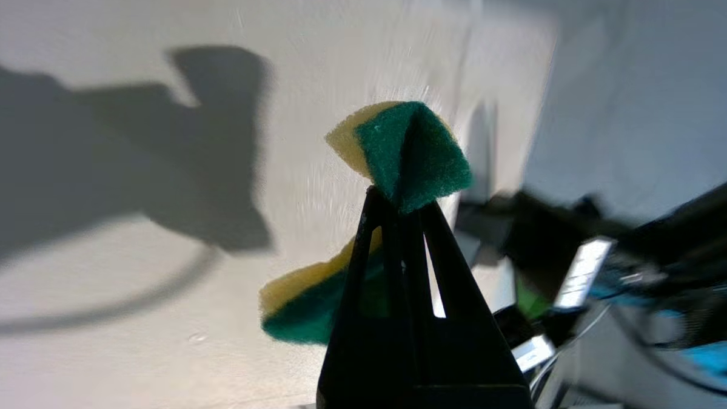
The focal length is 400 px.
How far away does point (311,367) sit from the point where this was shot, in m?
approximately 0.386 m
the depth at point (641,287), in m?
approximately 0.273 m
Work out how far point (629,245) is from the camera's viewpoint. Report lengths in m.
approximately 0.267 m
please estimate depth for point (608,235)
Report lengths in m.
approximately 0.254 m
